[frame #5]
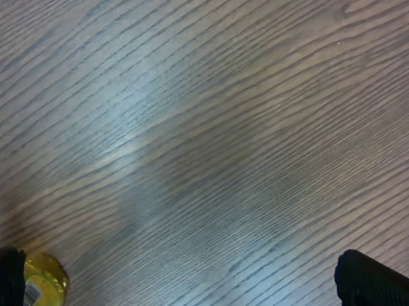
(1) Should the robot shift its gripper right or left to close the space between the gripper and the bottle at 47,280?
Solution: left
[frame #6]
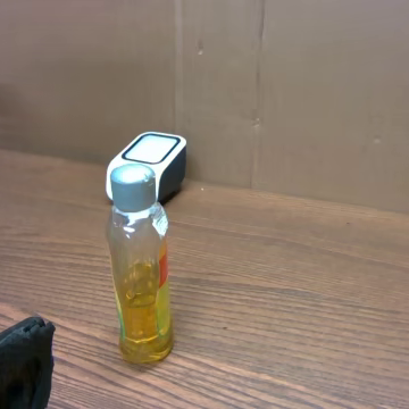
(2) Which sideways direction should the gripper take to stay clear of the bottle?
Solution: right
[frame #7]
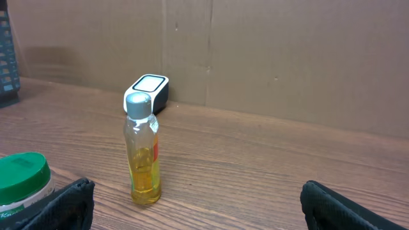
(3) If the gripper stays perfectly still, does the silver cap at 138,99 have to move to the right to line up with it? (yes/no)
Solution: yes
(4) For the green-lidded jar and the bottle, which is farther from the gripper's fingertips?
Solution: green-lidded jar
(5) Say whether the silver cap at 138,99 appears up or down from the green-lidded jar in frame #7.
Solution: up
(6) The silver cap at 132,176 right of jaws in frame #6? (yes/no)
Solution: no
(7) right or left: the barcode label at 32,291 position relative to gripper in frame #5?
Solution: left
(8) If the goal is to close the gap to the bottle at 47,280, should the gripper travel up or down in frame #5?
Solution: down
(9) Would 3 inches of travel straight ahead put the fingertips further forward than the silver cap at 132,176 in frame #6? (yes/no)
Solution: no
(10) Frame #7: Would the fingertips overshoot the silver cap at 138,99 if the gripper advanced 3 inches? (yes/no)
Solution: no
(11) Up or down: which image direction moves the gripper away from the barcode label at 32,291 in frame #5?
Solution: up
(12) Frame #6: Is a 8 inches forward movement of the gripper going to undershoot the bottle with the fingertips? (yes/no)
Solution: no
